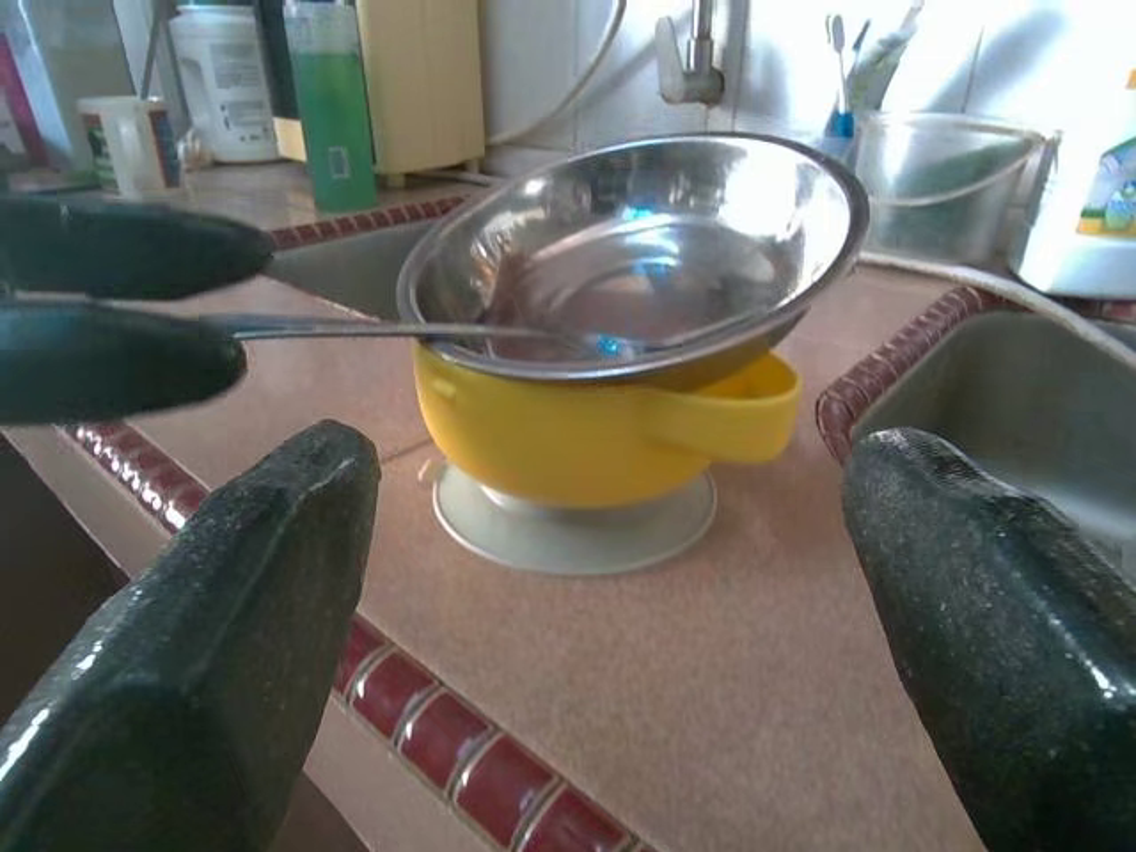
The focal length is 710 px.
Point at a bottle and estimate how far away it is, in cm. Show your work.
Pixel: (325, 52)
Opposite edges: (299, 108), (366, 99)
Apparent size = sqrt((366 - 299)^2 + (108 - 99)^2) = 68 px
True size: about 6.0 cm
Distance from the camera = focal length * true size / apparent size = 710 * 6.0 / 68 = 62.6 cm
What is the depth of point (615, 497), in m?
0.203
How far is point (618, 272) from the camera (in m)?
0.263
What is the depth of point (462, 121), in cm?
79.8
